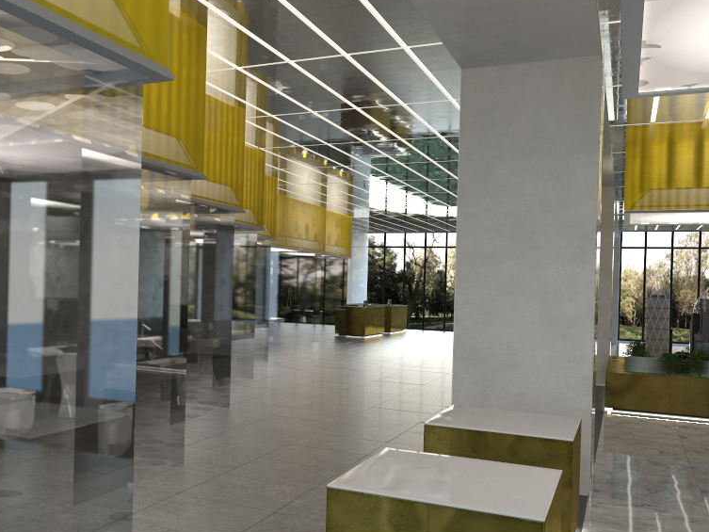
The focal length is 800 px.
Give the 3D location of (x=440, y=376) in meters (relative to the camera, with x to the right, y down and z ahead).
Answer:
(2.30, 3.14, 24.22)

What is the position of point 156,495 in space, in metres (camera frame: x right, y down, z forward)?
(-2.21, 2.62, 8.87)

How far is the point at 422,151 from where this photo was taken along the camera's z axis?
2127 centimetres

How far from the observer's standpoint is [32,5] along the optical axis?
13.2ft

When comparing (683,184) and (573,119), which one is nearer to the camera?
(573,119)

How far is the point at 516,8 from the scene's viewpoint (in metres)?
9.02

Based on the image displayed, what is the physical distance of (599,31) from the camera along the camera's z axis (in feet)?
32.8

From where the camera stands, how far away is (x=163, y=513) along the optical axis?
26.9 feet

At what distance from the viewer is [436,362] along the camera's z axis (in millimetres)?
28854

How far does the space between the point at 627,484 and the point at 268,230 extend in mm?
15641

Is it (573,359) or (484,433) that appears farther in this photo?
(573,359)

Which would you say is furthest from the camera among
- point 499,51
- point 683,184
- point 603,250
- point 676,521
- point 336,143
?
point 603,250

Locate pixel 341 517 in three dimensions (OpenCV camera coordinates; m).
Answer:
(-0.10, 1.63, 5.35)

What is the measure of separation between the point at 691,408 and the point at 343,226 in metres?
22.7

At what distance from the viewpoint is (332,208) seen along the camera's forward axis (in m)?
36.5

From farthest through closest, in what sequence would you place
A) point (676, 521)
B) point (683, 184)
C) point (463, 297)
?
point (683, 184) > point (463, 297) > point (676, 521)

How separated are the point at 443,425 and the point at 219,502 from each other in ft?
8.63

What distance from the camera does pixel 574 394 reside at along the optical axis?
10.9 metres

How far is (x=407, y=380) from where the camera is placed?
73.8 feet

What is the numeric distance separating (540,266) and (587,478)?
264cm

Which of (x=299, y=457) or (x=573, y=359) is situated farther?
(x=299, y=457)

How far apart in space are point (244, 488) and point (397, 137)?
37.8 ft

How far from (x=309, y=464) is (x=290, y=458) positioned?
1.39 feet
